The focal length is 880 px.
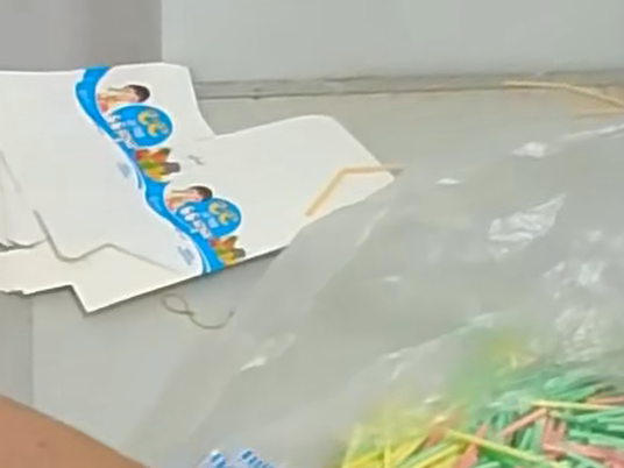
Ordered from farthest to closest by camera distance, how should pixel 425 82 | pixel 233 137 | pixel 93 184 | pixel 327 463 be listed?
pixel 425 82 > pixel 233 137 > pixel 93 184 > pixel 327 463

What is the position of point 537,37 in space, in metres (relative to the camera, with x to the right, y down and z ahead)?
(0.221, -0.192, 0.868)

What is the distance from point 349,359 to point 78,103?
0.350m

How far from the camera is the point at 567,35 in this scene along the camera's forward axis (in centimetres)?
86.1

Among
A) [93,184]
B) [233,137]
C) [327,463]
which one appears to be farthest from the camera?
[233,137]

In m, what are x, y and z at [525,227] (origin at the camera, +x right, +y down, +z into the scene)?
(0.114, -0.003, 0.472)

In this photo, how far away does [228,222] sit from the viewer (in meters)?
0.617

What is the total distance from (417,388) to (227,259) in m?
0.176

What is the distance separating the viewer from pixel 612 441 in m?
0.466

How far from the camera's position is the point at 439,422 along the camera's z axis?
0.468 m

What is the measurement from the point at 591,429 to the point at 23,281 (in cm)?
35.3

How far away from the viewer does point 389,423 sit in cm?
47.0

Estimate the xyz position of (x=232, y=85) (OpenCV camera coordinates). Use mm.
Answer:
(-72, -133, 793)

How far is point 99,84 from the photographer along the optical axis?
724 mm

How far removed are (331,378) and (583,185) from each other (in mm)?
177

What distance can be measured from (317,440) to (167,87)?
37.0cm

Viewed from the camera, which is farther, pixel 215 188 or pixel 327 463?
pixel 215 188

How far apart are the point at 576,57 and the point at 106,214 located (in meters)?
0.506

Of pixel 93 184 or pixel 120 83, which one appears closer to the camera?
pixel 93 184

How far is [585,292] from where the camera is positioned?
1.569 feet

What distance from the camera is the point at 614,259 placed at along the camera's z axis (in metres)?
0.485

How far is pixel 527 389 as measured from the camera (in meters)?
0.469

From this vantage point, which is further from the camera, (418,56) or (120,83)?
(418,56)
